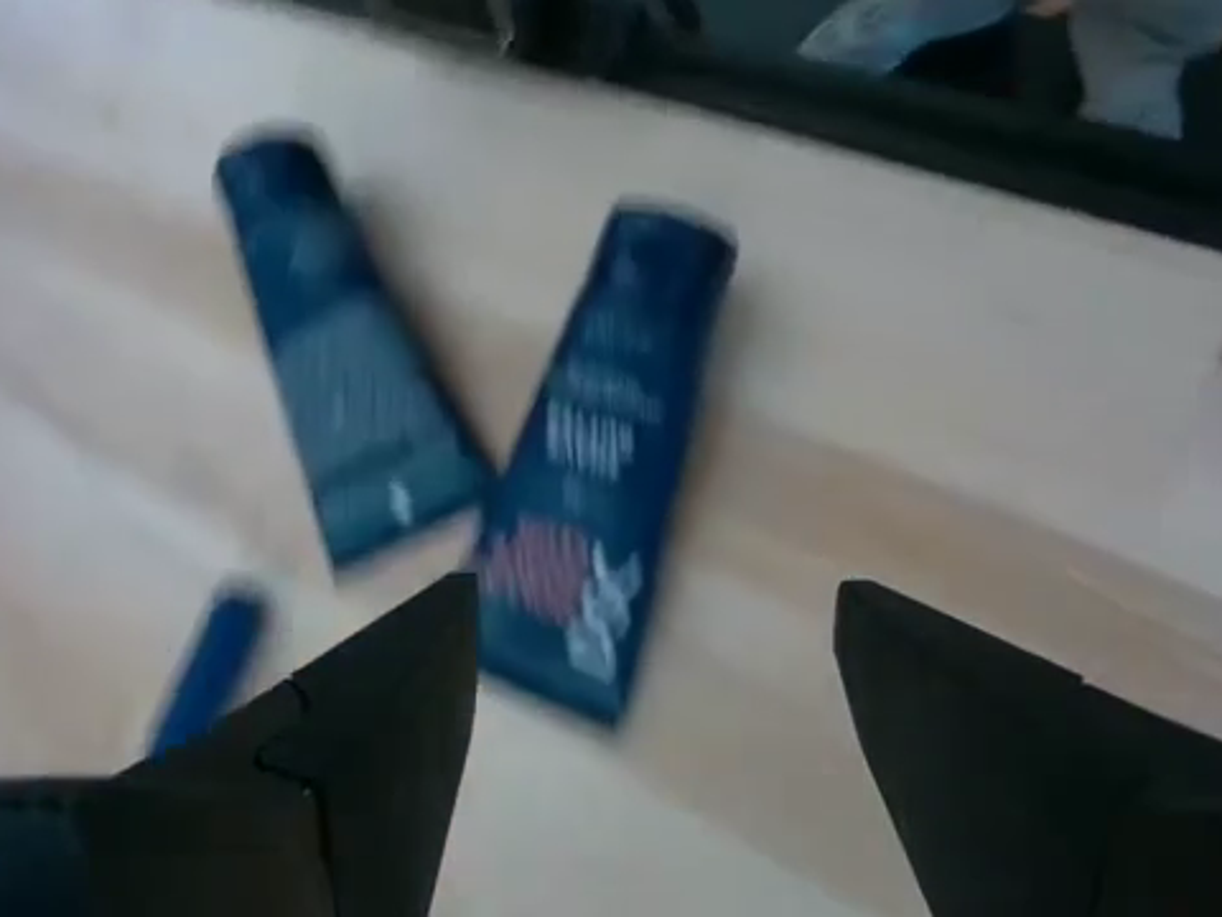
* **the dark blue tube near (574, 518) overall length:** 10 cm
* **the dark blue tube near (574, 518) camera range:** 17 cm
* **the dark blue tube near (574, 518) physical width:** 3 cm
